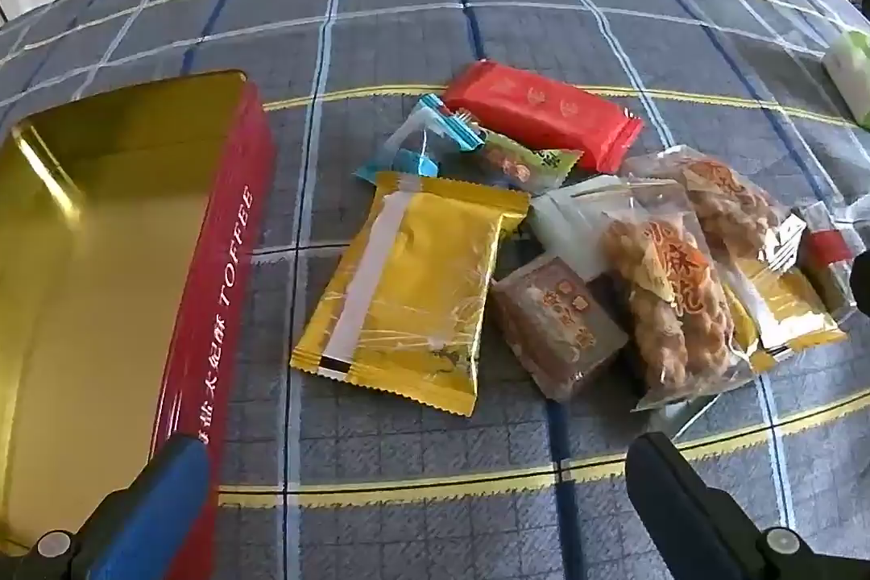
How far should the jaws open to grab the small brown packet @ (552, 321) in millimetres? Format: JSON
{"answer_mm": 50}

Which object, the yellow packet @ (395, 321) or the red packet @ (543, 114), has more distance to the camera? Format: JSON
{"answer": "red packet"}

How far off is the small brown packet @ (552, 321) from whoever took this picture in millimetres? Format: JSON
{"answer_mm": 179}

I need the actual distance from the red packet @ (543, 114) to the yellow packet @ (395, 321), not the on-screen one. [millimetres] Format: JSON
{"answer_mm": 139}

